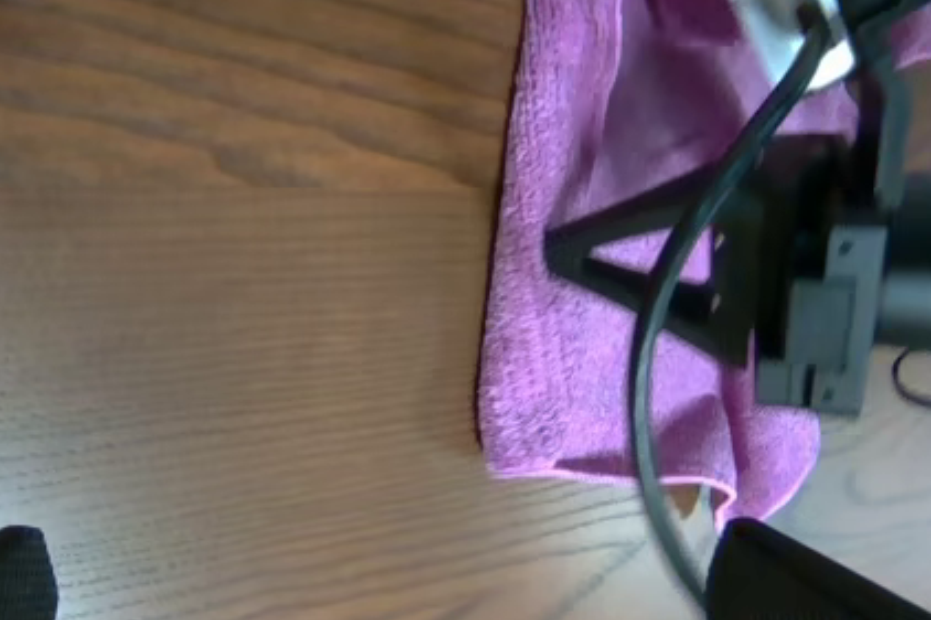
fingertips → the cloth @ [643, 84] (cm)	28.0
